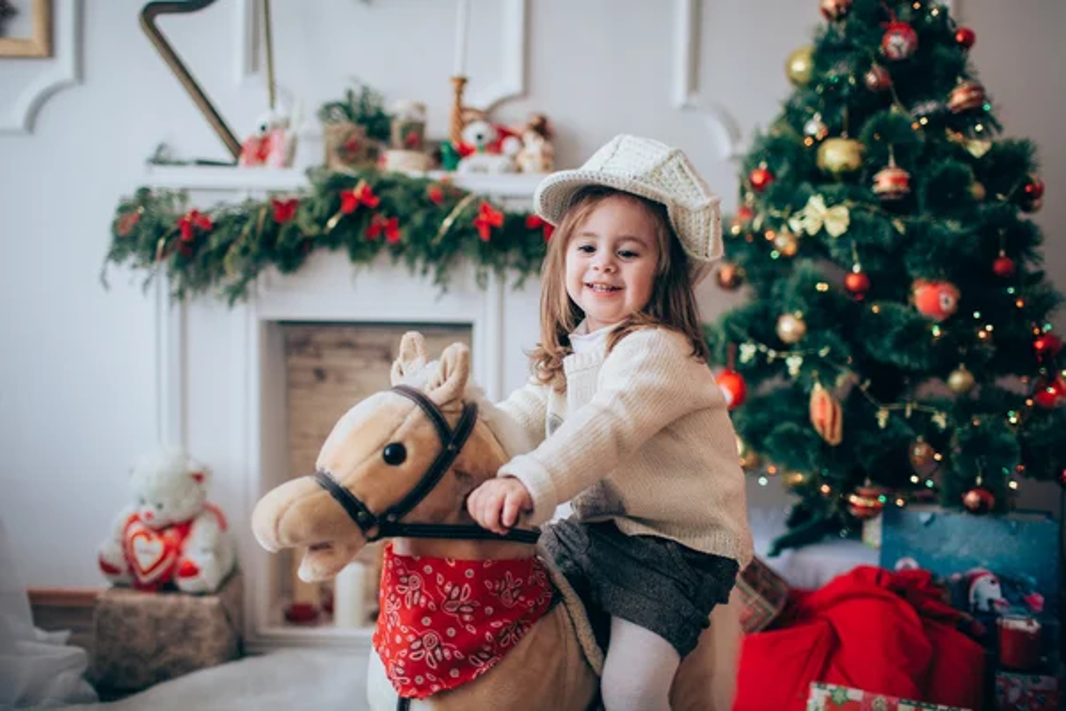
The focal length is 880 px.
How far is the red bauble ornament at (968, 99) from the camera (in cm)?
232.8
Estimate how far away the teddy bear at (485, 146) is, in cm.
268.9
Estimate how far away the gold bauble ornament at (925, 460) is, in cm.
227.7
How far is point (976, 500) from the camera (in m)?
2.25
